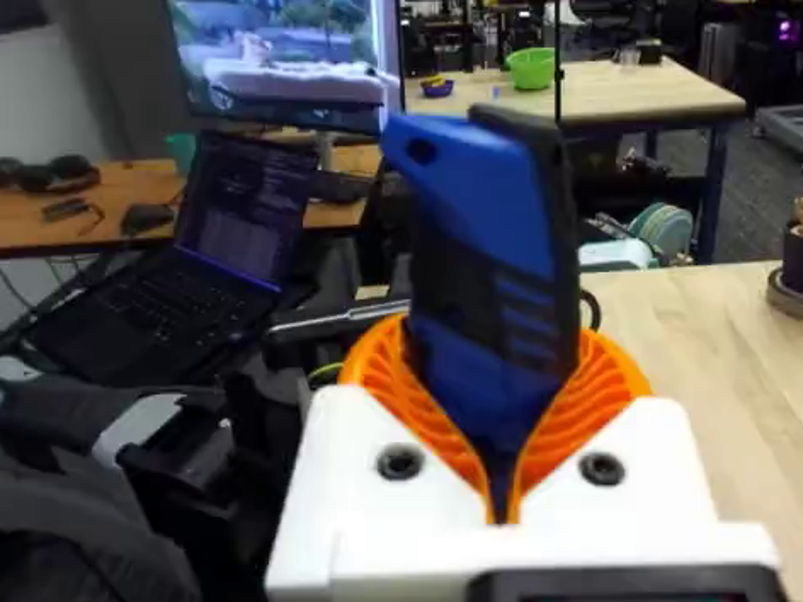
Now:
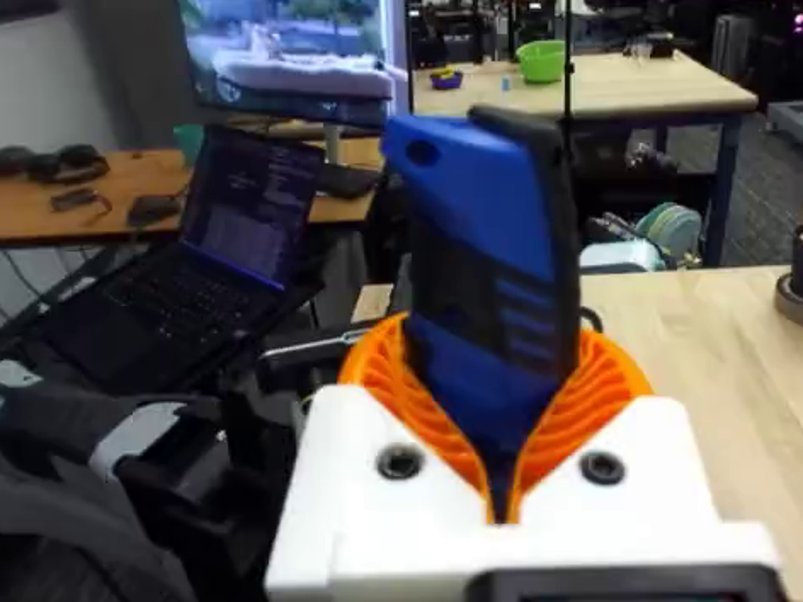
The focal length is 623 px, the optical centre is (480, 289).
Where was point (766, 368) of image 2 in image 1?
[760, 360]
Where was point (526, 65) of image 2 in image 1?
[516, 72]
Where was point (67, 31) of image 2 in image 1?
[58, 43]
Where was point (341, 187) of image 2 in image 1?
[334, 193]
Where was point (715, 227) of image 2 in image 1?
[706, 228]
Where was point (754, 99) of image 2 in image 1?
[742, 103]
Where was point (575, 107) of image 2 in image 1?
[566, 113]
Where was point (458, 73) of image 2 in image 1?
[449, 81]
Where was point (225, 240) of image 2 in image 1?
[219, 244]
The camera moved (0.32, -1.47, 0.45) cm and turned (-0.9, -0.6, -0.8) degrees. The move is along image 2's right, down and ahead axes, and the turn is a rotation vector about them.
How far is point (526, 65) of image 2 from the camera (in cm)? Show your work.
Match in image 1: (516, 72)
Lens distortion: small
With the camera's turn undone = (516, 72) rotated by (0.9, 0.6, 0.8) degrees = (526, 61)
Shift in y = 61 - 65 = -4 px, too small to triangulate
Depth by eye: about 237.9 cm
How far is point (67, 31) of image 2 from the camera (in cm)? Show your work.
Match in image 1: (58, 43)
Lens distortion: small
With the camera's turn undone = (58, 43) rotated by (0.9, 0.6, 0.8) degrees = (68, 28)
Shift in y = 28 - 31 = -3 px, too small to triangulate
Depth by eye: about 278.4 cm
